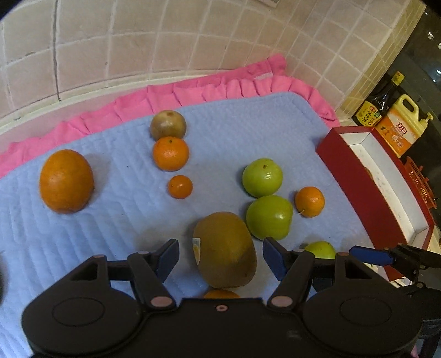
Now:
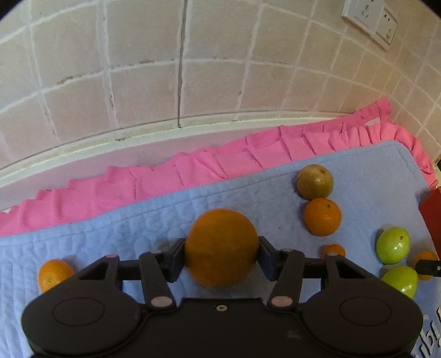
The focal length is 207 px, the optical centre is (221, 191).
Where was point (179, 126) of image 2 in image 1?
[59, 99]
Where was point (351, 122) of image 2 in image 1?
[232, 76]
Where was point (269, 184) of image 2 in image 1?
[126, 134]
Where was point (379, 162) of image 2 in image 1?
[263, 110]
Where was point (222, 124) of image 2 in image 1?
[94, 92]
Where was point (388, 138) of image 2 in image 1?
[281, 90]
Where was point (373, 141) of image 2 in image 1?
[261, 92]
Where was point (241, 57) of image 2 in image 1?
[103, 33]
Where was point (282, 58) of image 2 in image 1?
[142, 27]
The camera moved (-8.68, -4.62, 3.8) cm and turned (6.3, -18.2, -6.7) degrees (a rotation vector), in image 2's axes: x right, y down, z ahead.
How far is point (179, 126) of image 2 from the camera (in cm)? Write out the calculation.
Same point in image 1: (59, 99)
Lens distortion: too large to triangulate
Depth: about 24.0 cm
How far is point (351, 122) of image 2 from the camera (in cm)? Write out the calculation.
Same point in image 1: (232, 76)
Lens distortion: too large to triangulate
Depth: about 32.7 cm
